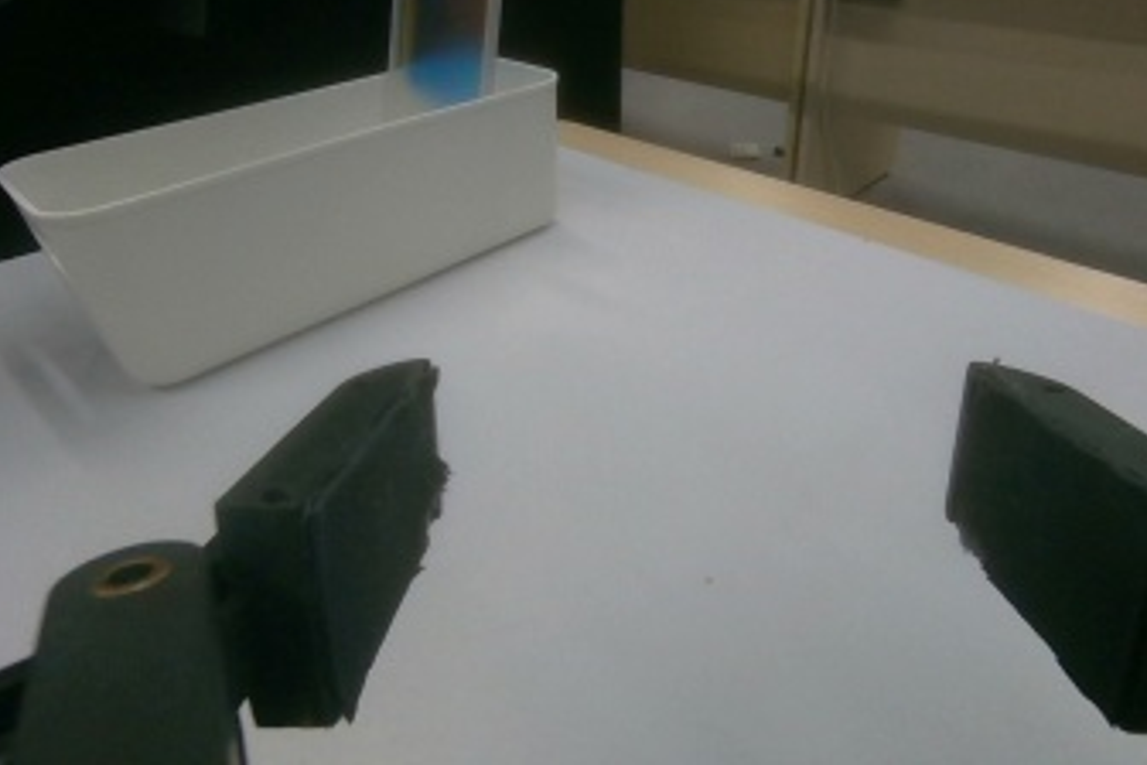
**Question:** how big is the white bin lengthwise
**Answer:** 259mm

**Question:** Give me the range from the camera to the white bin.
**Answer:** 357mm

**Question:** Quick check: how far is the case at (448, 11) from the white bin at (298, 220)?
**Answer:** 161mm

**Question:** Camera-to-case range?
**Answer:** 428mm

